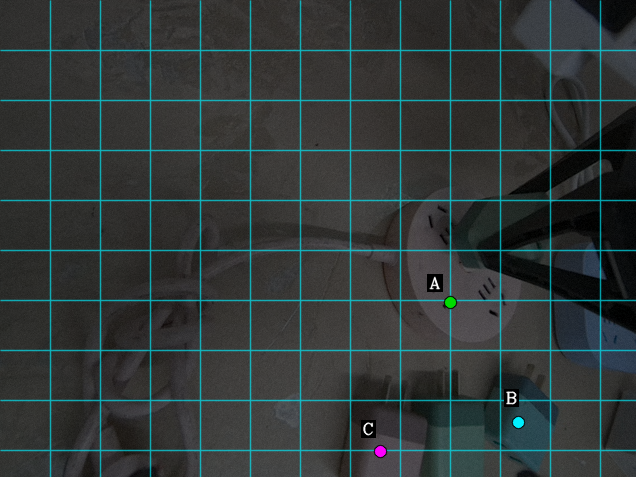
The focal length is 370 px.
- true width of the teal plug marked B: 1.9 in
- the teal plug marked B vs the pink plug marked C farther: The teal plug
